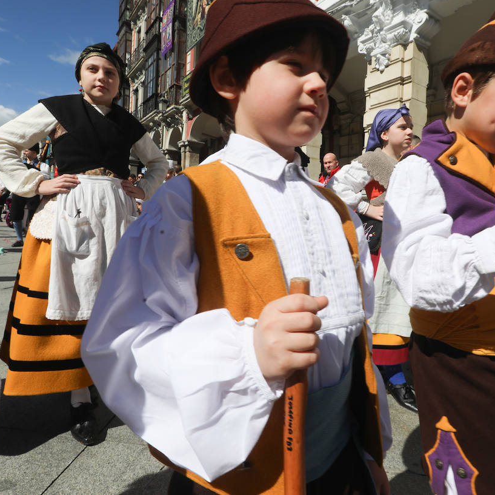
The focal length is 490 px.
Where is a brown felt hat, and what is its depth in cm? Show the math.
Pixel: (255, 22)
Edges: (197, 56), (317, 7)
Size in the image = sqrt((317 - 197)**2 + (56 - 7)**2) = 130 px
True size ~ 21.6 cm
Depth = focal length * true size / size in the image = 490 * 21.6 / 130 = 81.4 cm
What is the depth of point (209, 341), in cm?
64.6
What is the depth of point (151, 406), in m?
0.675
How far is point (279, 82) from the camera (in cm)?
80.7
